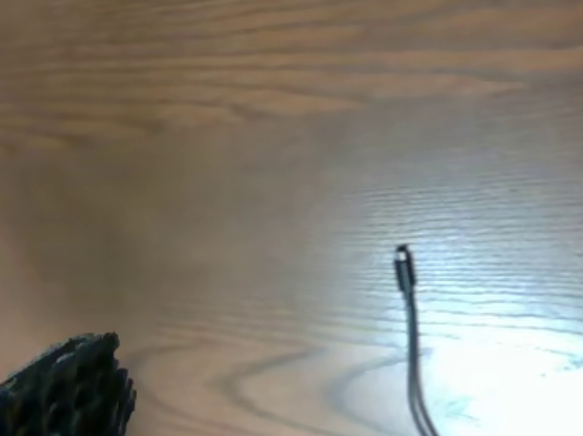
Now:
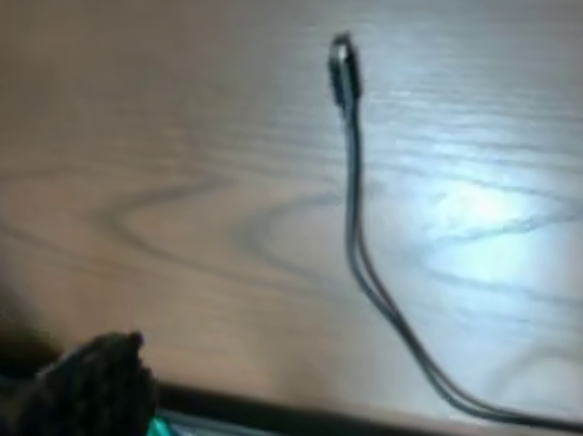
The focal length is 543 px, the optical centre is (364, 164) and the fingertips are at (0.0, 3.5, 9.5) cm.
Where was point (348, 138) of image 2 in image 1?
[407, 313]
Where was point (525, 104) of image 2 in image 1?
[525, 285]
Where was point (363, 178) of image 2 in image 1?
[419, 343]
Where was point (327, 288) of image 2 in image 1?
out of view
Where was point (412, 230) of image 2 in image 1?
[456, 383]
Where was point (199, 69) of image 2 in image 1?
[306, 268]
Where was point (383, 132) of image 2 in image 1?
[431, 309]
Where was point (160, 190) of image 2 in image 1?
[270, 358]
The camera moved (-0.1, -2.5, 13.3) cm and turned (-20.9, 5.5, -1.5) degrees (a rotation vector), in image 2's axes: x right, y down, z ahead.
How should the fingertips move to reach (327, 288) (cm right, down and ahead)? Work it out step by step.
Match in image 1: out of view, so can't triangulate
Estimated depth: about 32.2 cm
Right of the camera = (x - centre x) * depth / focal length = (327 - 364) * 32.2 / 543 = -2.2 cm
Down from the camera = (y - centre y) * depth / focal length = (288 - 164) * 32.2 / 543 = 7.4 cm
Offset = (right, down, depth) - fingertips = (-2.2, 7.4, 32.2) - (0.0, 3.5, 9.5) = (-2.2, 3.9, 22.7) cm
Between the fingers? no
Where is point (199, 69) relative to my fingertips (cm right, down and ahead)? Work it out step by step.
Match in image 1: (306, 268)
Lens distortion: small
Without the rotation = (306, 268) rotated by (20.9, -5.5, 1.5) degrees = (252, 65)
Parallax in x = 252 - 199 = 53 px
Pixels from centre = 252 - 364 = -112 px
Depth = (focal length * move right - pixels from centre * move ahead) / parallax = (543 * (-0.1) - (-112) * 13.3) / 53 = (-54.3 - (-1489.6)) / 53 = 1435.3 / 53 = 27.1 cm
Right of the camera = (x - centre x) * depth / focal length = (199 - 364) * 27.1 / 543 = -8.2 cm
Down from the camera = (y - centre y) * depth / focal length = (69 - 164) * 27.1 / 543 = -4.7 cm
Offset = (right, down, depth) - fingertips = (-8.2, -4.7, 27.1) - (0.0, 3.5, 9.5) = (-8.2, -8.2, 17.6) cm
Between the fingers? no
